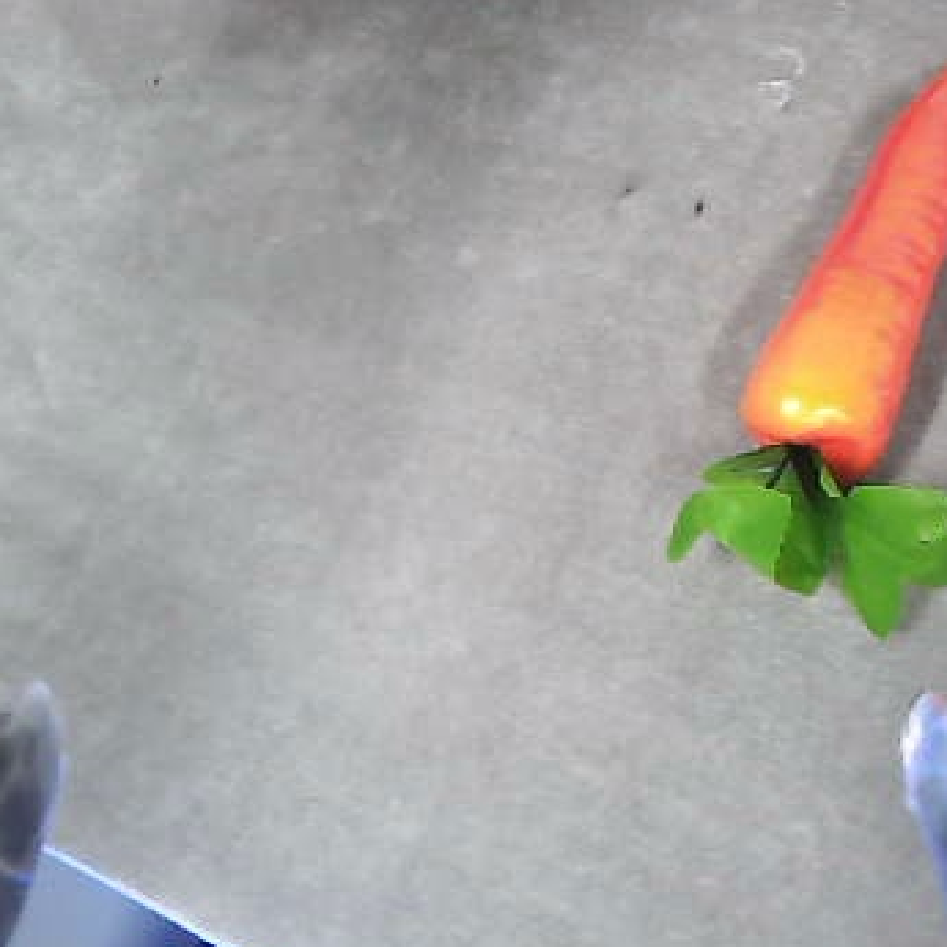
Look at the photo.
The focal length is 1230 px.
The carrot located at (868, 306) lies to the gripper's right.
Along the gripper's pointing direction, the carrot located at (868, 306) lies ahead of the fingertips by 21 centimeters.
